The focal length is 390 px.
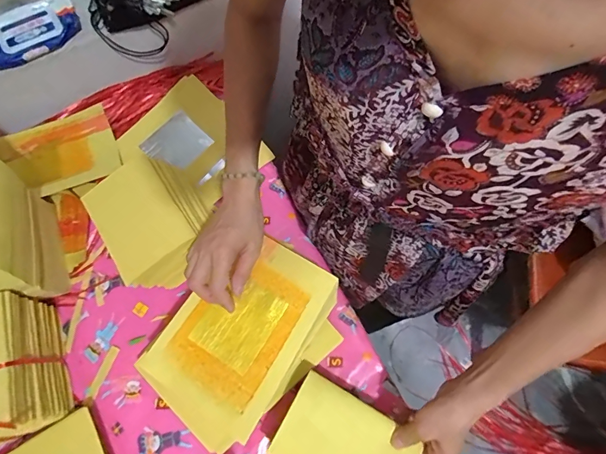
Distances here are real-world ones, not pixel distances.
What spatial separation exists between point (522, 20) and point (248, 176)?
326 millimetres

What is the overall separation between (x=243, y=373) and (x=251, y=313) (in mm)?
74

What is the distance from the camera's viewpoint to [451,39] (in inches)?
8.05

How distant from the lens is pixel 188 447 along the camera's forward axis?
0.560 metres

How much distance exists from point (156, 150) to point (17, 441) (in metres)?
0.480

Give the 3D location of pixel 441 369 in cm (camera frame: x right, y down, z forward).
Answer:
(43.3, 44.5, 127.6)

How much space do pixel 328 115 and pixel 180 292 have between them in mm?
426

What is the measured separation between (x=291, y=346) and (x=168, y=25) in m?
0.560

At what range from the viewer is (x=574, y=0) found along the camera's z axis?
16.2 cm

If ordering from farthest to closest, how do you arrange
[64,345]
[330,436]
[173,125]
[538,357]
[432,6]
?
[173,125] → [64,345] → [330,436] → [538,357] → [432,6]

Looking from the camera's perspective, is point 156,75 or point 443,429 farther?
point 156,75

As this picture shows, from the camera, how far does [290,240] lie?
25.84 inches

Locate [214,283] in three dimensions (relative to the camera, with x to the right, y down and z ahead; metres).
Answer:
(-0.101, 0.064, 0.447)

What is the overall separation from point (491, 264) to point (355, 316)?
0.724ft

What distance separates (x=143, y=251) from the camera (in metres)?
0.530

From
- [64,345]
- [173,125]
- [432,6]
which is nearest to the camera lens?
[432,6]

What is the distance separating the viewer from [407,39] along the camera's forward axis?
0.226 meters

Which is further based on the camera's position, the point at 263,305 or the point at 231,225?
the point at 263,305

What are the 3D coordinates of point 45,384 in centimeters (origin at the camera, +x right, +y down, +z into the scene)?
(-34.6, 21.1, 52.3)

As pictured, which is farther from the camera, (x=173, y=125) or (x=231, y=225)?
(x=173, y=125)

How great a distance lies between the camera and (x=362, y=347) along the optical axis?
0.602 meters

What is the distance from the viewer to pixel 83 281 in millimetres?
629

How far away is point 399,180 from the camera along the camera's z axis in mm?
306
